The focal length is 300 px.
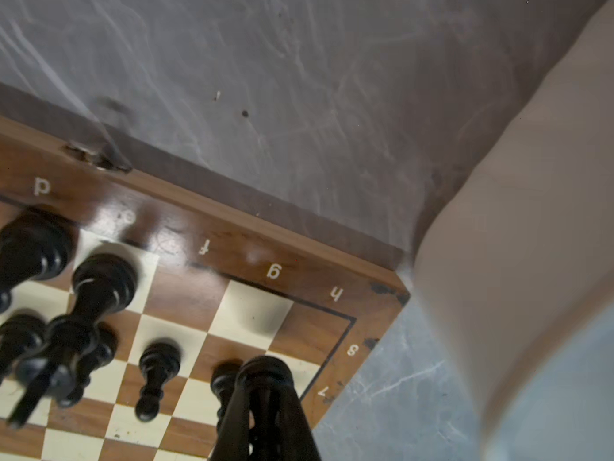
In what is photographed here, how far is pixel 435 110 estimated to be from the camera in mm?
108

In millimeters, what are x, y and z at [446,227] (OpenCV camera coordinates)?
(48, -1, 113)

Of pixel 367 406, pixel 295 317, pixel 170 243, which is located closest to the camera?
pixel 170 243

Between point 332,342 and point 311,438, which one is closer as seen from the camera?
point 311,438

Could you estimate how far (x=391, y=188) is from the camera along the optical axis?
0.386 feet

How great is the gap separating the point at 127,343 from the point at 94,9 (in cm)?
10.5

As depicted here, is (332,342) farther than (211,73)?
Yes

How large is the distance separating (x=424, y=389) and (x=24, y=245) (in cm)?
19.2

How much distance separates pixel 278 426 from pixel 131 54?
107 mm

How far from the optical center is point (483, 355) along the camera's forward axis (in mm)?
81

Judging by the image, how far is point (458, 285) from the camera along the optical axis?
0.097 m

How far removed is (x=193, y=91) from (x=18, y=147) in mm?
52

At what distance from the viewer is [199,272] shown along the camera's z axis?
0.100 metres

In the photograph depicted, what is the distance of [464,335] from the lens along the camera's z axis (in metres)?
0.089

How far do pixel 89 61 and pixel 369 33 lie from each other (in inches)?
3.33

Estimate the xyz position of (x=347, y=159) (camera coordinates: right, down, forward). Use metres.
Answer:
(0.013, -0.024, 0.109)

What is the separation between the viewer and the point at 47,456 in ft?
0.416

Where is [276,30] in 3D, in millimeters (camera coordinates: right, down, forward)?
(-10, -55, 88)

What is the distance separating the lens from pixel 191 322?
0.108m

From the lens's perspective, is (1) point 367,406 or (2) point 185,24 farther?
(1) point 367,406

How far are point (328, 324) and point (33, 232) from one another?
10.5cm

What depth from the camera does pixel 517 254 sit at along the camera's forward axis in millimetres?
83

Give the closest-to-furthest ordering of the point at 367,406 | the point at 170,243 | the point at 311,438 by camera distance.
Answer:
1. the point at 311,438
2. the point at 170,243
3. the point at 367,406
